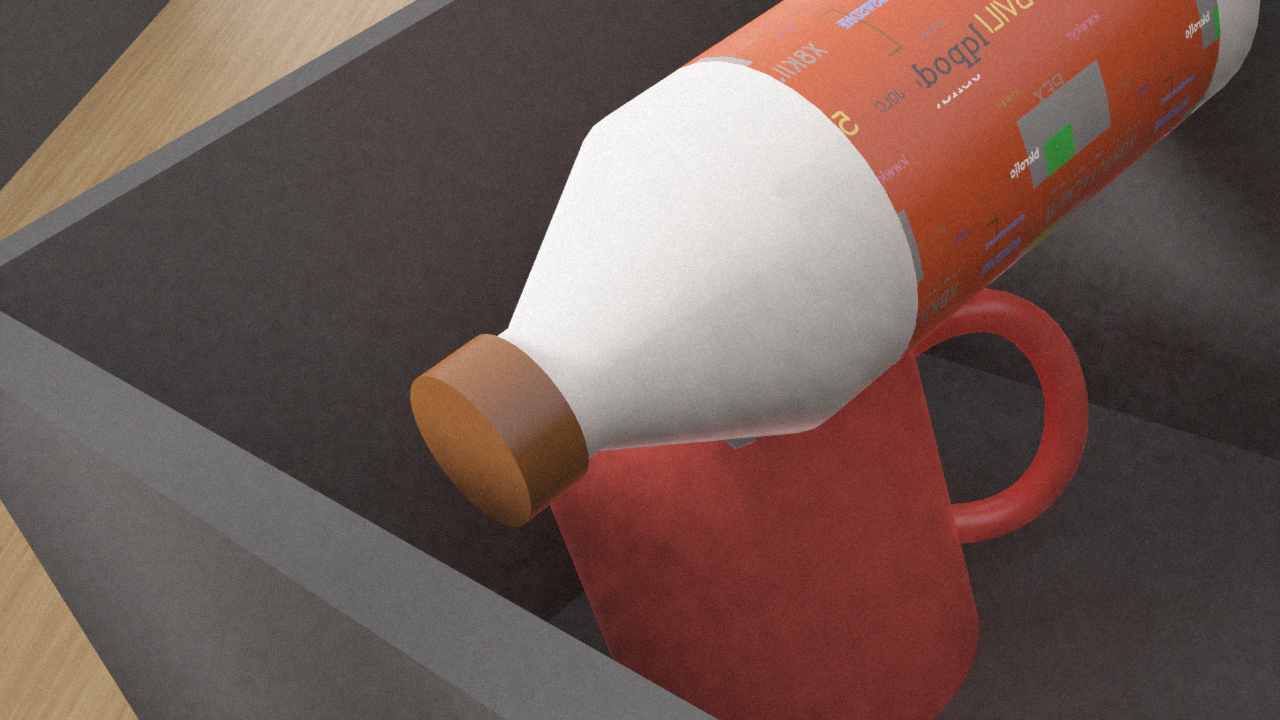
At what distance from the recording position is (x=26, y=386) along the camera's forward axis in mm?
289

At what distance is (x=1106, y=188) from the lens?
1.385ft

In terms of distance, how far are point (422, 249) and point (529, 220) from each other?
0.03 m

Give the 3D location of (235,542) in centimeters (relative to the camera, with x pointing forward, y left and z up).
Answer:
(23.1, 5.6, -2.5)

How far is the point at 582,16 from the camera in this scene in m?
0.42

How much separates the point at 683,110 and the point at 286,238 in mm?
131

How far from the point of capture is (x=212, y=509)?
23.9 cm

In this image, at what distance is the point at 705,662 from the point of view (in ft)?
1.22

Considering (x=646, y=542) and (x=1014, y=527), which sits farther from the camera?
(x=1014, y=527)

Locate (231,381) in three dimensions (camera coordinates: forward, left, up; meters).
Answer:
(0.380, 0.092, -0.005)

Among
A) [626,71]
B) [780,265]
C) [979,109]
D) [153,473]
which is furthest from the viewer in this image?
[626,71]

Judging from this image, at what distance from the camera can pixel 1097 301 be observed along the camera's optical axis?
1.469 feet

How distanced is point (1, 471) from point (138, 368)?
0.04 metres

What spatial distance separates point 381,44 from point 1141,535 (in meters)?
0.22

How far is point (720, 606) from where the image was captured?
0.36 meters

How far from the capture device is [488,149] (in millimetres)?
411

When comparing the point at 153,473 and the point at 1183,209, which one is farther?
the point at 1183,209
